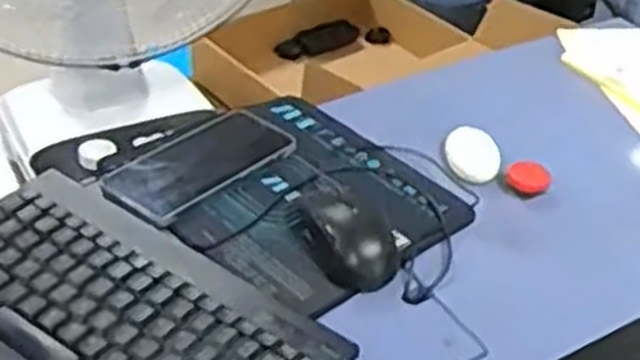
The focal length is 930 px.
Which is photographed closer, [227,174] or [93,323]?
[93,323]

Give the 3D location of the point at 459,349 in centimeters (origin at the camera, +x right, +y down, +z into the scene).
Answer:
(9.7, 11.7, 63.8)

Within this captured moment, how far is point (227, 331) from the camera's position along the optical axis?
60.4cm

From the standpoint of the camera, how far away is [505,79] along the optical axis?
3.111ft

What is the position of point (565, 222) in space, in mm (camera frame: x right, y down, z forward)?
(211, 37, 788)

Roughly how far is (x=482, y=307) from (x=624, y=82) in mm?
394

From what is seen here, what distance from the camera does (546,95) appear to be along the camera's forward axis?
93.0cm

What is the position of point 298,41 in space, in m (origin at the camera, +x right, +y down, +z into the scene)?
(-0.036, -0.237, 1.598)

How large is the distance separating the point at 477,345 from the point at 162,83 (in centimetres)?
86.1

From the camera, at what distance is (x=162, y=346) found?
1.937ft

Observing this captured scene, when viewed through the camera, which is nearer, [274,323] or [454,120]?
[274,323]

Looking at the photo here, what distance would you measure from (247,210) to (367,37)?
93.0cm

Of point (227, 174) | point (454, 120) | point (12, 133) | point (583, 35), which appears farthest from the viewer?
point (12, 133)

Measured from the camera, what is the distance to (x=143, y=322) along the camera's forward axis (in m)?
0.61

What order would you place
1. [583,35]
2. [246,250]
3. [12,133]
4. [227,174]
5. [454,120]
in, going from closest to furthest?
[246,250]
[227,174]
[454,120]
[583,35]
[12,133]

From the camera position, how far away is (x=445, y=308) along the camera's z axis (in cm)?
67.1

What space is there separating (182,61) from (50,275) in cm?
83.1

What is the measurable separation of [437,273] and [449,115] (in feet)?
0.80

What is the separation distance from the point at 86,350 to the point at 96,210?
13.3cm

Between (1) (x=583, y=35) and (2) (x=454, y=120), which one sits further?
(1) (x=583, y=35)

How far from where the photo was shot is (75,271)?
25.26 inches

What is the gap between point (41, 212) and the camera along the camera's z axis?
68.4 cm

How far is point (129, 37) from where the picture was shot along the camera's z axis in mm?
1162
